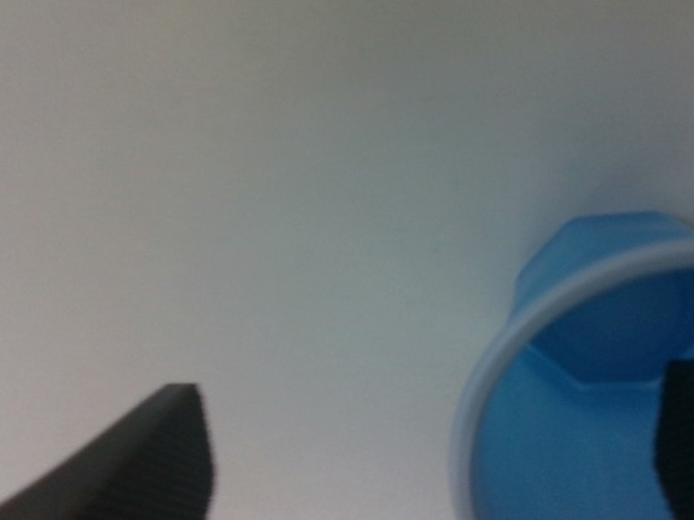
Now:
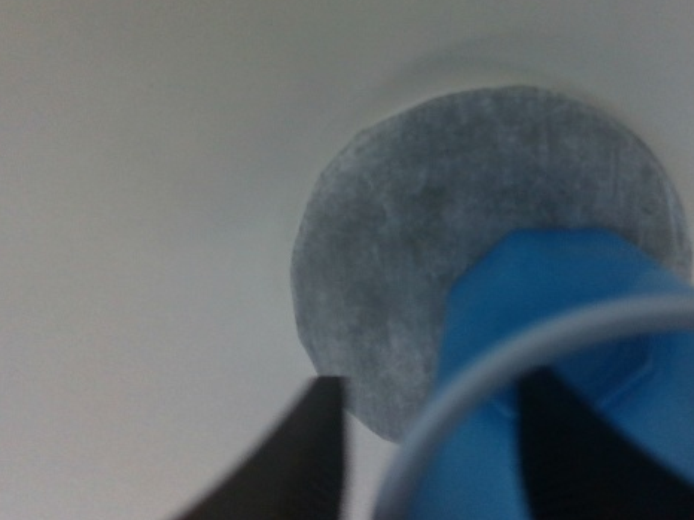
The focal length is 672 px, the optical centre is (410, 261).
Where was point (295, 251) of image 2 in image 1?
out of view
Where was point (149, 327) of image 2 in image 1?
out of view
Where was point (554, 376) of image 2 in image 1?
on the gripper
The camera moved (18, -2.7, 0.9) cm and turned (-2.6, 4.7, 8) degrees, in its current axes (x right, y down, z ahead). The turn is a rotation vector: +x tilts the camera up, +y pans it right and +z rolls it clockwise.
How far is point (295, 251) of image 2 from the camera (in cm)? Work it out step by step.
Match in image 1: out of view, so can't triangulate
Estimated depth ≈ 14.7 cm
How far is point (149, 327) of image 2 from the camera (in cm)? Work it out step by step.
Match in image 1: out of view, so can't triangulate
Estimated depth ≈ 15.6 cm
